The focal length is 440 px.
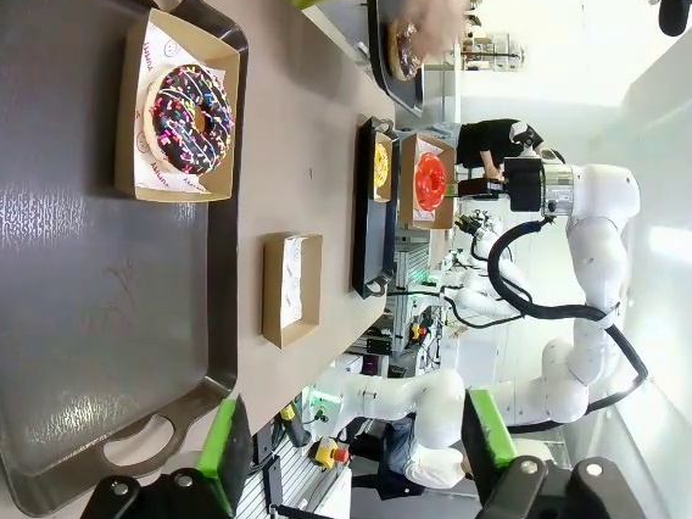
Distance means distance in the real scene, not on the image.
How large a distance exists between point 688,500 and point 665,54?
11.012 ft

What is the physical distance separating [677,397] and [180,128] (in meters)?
3.484

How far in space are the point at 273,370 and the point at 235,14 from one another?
462 millimetres

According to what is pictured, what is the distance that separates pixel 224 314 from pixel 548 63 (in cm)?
450.1

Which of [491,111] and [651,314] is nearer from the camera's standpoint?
[651,314]

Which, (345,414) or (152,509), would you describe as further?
(345,414)

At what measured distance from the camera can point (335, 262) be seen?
2.651 feet

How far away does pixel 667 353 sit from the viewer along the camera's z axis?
2700 millimetres

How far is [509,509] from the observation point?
0.080m

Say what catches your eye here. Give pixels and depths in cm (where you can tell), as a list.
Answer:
- empty paper-lined box [291, 289]
- purple sprinkled donut [193, 115]: 32.7 cm

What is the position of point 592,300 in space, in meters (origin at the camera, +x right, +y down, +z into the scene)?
(0.421, 0.069, 0.670)

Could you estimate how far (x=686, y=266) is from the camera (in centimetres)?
252.8

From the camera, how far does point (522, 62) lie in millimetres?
3953

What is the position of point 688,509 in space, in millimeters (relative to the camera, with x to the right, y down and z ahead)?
(2262, 1649, 1912)

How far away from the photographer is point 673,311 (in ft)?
8.792

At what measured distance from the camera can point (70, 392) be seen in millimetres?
270

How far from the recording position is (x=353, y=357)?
279.6 cm

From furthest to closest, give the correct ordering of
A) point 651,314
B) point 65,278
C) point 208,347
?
point 651,314, point 208,347, point 65,278
